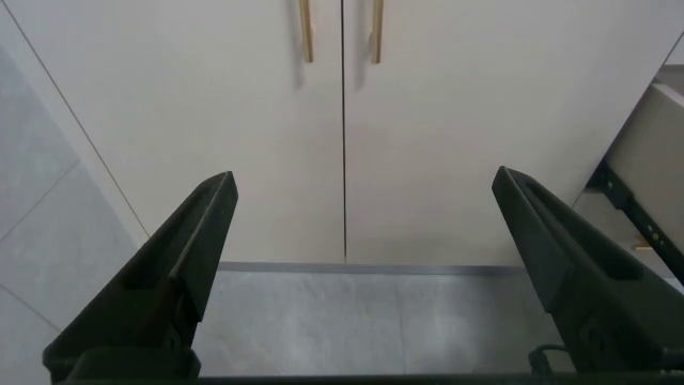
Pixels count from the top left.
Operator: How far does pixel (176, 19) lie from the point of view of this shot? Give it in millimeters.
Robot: Around 391mm.
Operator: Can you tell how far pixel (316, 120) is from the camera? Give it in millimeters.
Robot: Around 483mm.
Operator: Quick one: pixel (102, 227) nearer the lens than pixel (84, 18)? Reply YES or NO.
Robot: NO.
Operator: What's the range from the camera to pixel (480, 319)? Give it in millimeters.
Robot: Around 758mm.
